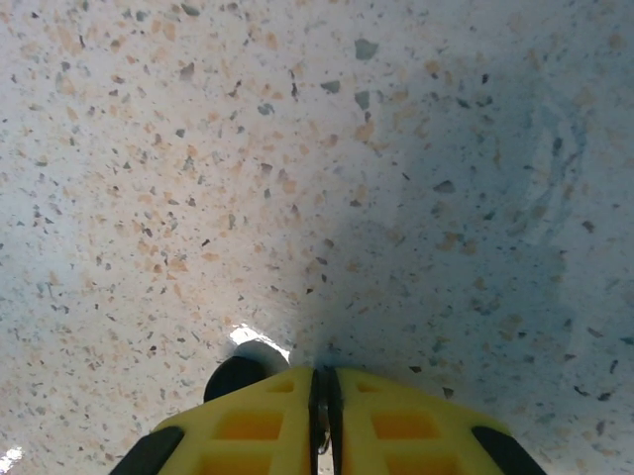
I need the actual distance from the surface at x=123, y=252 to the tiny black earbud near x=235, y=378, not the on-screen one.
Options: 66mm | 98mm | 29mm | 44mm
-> 44mm
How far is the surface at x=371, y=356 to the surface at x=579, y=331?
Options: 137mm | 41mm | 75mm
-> 41mm
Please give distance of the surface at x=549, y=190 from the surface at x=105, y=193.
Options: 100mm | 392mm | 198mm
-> 100mm
